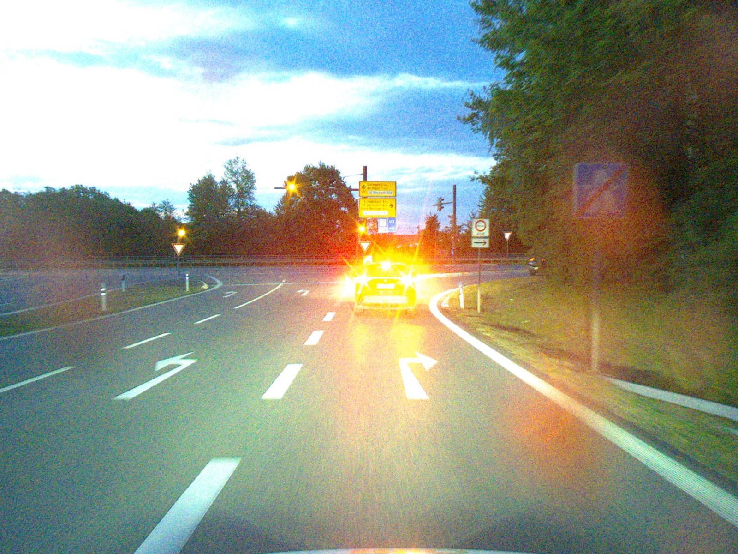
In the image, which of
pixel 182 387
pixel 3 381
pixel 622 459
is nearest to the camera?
pixel 622 459

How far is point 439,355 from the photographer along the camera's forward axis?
13510 millimetres

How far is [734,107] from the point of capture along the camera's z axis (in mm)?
15011

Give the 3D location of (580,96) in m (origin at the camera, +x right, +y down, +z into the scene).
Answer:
(4.70, -3.83, 16.53)

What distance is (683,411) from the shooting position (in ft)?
27.2

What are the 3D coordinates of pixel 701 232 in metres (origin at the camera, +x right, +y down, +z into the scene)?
(6.54, -0.83, 14.64)

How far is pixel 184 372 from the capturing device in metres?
11.5

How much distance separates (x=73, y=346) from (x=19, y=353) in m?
1.37

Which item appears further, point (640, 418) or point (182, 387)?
point (182, 387)

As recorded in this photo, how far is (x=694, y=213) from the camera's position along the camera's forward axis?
48.8ft

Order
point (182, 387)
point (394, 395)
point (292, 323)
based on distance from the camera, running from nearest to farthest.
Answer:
point (394, 395) < point (182, 387) < point (292, 323)

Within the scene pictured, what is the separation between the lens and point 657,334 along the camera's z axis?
600 inches

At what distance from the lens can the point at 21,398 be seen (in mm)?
9408

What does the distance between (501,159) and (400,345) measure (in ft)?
54.3

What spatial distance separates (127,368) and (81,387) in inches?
70.6

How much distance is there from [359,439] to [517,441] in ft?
4.84

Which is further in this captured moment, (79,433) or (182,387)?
(182,387)

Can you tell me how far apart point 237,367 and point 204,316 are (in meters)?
12.4

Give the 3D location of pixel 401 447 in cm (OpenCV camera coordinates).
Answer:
(30, 145, 670)

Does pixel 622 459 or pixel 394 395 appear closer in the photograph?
pixel 622 459

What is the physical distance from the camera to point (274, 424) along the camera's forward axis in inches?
296

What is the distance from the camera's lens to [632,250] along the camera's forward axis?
18928 mm

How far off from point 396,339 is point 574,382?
644 cm
